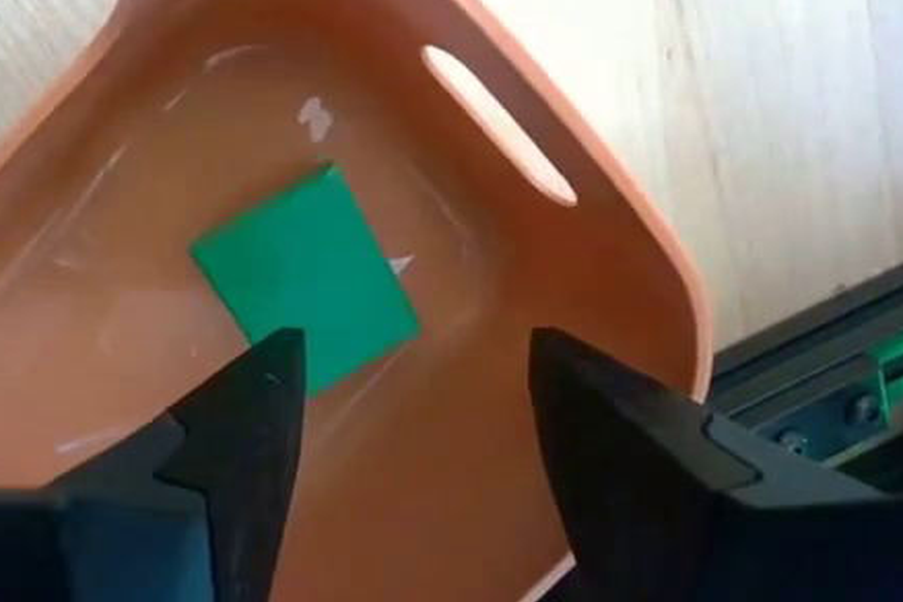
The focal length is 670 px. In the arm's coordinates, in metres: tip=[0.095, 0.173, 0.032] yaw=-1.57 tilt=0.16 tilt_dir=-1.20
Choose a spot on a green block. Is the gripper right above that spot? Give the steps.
Green block: at (293, 262)
Where the gripper would land: (383, 277)
Gap right in the image ~ -0.019 m
Gap up in the image ~ 0.004 m
Image right, in the arm's axes = (cos(yaw), sin(yaw)) = (cos(-1.57), sin(-1.57)) = (0.001, -1.000)
Image up, in the arm's axes = (-sin(yaw), cos(yaw)) = (1.000, 0.001)
Move = gap right * image right + gap up * image up = -0.019 * (0.001, -1.000) + 0.004 * (1.000, 0.001) = (0.004, 0.019) m
Target = tip + move = (0.095, 0.173) + (0.004, 0.019) = (0.099, 0.192) m
Length of the move = sqrt(0.004**2 + 0.019**2) = 0.019 m
Lined up (within 0.02 m)? 0.019 < 0.02, so yes
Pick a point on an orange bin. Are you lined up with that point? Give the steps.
Orange bin: at (42, 324)
Where the gripper would land: (383, 277)
Gap right in the image ~ -0.071 m
Gap up in the image ~ -0.008 m
Image right, in the arm's axes = (cos(yaw), sin(yaw)) = (cos(-1.57), sin(-1.57)) = (0.001, -1.000)
Image up, in the arm's axes = (-sin(yaw), cos(yaw)) = (1.000, 0.001)
Move = gap right * image right + gap up * image up = -0.071 * (0.001, -1.000) + (-0.008) * (1.000, 0.001) = (-0.008, 0.071) m
Target = tip + move = (0.095, 0.173) + (-0.008, 0.071) = (0.087, 0.244) m
Length of the move = sqrt((-0.008)**2 + 0.071**2) = 0.071 m
Lined up (within 0.02 m)? 0.071 >= 0.02, so no
